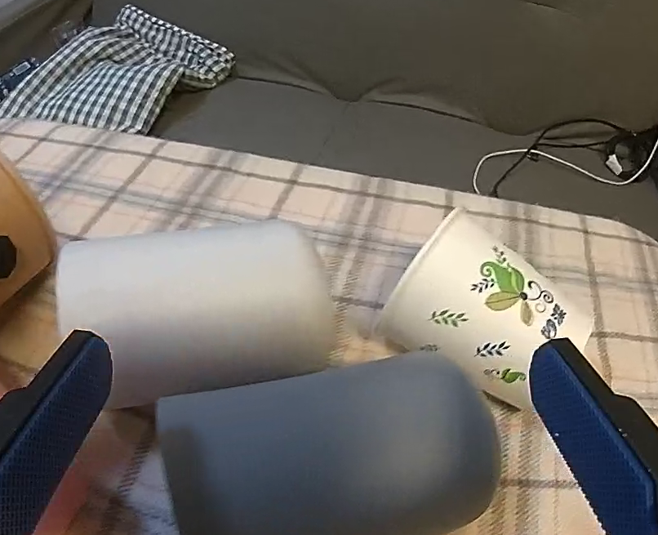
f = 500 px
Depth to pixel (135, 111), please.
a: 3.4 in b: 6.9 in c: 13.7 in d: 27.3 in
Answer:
d
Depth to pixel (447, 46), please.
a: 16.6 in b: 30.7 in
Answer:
b
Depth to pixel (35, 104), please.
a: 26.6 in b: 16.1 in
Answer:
a
